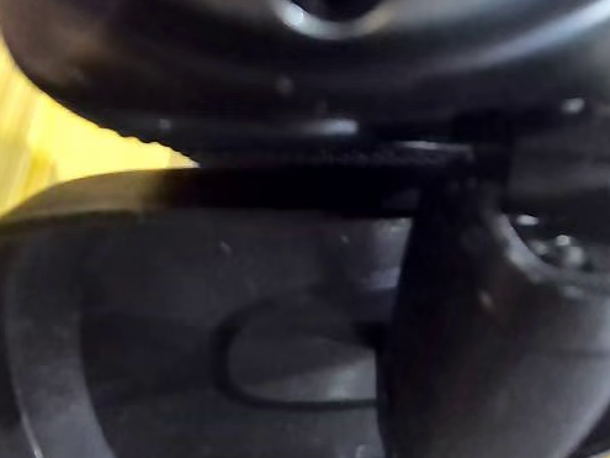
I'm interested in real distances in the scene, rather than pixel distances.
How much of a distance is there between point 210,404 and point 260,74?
0.113 metres

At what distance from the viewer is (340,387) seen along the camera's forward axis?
0.396ft

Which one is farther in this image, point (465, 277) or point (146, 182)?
point (146, 182)

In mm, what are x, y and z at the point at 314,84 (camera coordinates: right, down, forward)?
(1, -18, 48)

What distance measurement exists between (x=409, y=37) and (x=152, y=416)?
5.41 inches

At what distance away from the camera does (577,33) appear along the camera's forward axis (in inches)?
1.55

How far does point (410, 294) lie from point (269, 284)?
0.157ft

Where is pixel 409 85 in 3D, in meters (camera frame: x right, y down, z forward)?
(0.013, -0.018, 0.046)

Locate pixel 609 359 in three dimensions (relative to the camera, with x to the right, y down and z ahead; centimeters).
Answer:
(4.2, 1.8, 4.7)

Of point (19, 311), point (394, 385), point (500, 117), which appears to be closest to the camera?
point (500, 117)

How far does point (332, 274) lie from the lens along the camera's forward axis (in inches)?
4.10

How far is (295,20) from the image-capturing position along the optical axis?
0.146ft

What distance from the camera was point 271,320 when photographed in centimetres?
11.1

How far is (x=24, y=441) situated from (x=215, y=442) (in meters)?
0.058

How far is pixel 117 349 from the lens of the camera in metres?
0.118

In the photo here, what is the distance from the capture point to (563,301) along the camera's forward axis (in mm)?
44

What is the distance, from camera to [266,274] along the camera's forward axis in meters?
0.105

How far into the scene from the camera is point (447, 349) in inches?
2.35

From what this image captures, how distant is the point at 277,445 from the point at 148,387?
50mm

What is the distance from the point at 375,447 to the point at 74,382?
104 millimetres

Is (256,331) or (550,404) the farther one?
(256,331)

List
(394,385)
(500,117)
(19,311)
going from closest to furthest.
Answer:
(500,117), (394,385), (19,311)

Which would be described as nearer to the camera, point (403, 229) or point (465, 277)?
point (465, 277)
